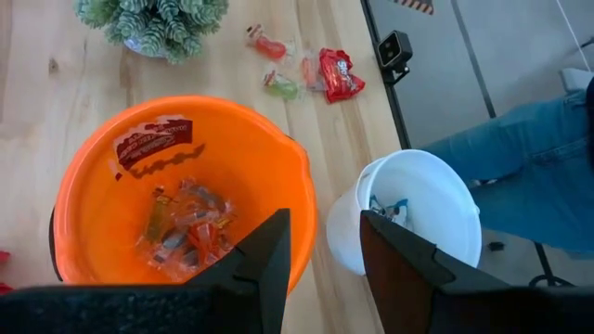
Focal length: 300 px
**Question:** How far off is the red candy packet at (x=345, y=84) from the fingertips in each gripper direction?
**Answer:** Right: 5.7 cm, up: 2.2 cm, forward: 36.7 cm

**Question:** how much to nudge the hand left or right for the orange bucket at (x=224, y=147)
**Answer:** Left: 7.9 cm

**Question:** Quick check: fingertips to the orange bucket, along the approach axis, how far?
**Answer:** 16.8 cm

